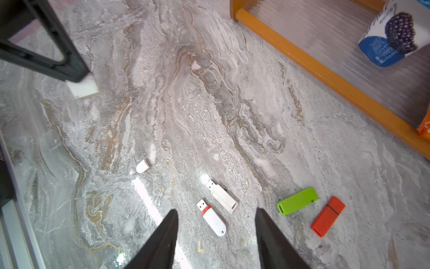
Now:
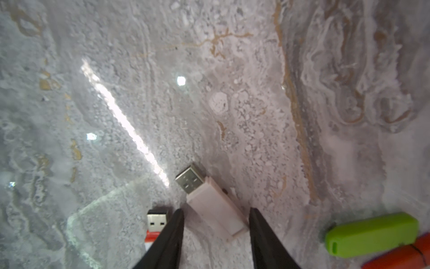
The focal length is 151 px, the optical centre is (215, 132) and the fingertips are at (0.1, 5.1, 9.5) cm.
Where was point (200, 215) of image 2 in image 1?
[217, 199]
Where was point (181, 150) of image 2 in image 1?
[207, 175]
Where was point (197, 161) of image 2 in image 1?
[213, 179]
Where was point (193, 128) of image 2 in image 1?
[210, 166]
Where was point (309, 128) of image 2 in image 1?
[248, 158]
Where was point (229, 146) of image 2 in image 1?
[223, 170]
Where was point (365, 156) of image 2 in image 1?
[275, 164]
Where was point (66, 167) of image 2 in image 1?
[169, 190]
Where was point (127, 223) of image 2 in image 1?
[189, 214]
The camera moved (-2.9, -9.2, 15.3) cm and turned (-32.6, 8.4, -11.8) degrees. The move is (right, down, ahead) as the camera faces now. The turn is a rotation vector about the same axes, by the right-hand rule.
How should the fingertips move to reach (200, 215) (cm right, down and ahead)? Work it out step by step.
In image 1: (217, 199)
Lens distortion: small
Without the rotation = (217, 199) rotated by (32.6, -8.4, 11.8) degrees = (191, 106)
Shift in y = 106 - 215 = -109 px
Pixels from centre = 106 - 132 = -26 px
Depth = (focal length * move down - pixels from centre * move ahead) / shift = (151 * (-9.2) - (-26) * 15.3) / (-109) = (-1389.2 - (-397.8)) / (-109) = -991.4 / (-109) = 9.1 cm
Right of the camera ≈ -0.9 cm
Down from the camera ≈ 4.7 cm
From the fingertips = (right, down, depth) - fingertips = (-0.9, 4.7, 9.1) - (0.1, 5.1, 9.5) = (-1.0, -0.4, -0.4) cm
Is that point where the fingertips would close? yes
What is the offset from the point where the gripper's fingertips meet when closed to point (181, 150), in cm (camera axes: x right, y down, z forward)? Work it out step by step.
In image 1: (207, 175)
Lens distortion: small
Without the rotation = (207, 175) rotated by (32.6, -8.4, 11.8) degrees = (184, 82)
Shift in y = 82 - 150 = -68 px
Pixels from centre = 82 - 132 = -50 px
Depth = (focal length * move down - pixels from centre * move ahead) / shift = (151 * (-9.2) - (-50) * 15.3) / (-68) = (-1389.2 - (-765)) / (-68) = -624.2 / (-68) = 9.2 cm
Right of the camera = (x - centre x) * depth / focal length = (181 - 215) * 9.2 / 151 = -2.1 cm
Down from the camera = (y - centre y) * depth / focal length = (150 - 132) * 9.2 / 151 = 1.1 cm
From the fingertips = (right, down, depth) - fingertips = (-2.1, 1.1, 9.2) - (0.1, 5.1, 9.5) = (-2.2, -4.0, -0.3) cm
Is that point where the fingertips would close? no
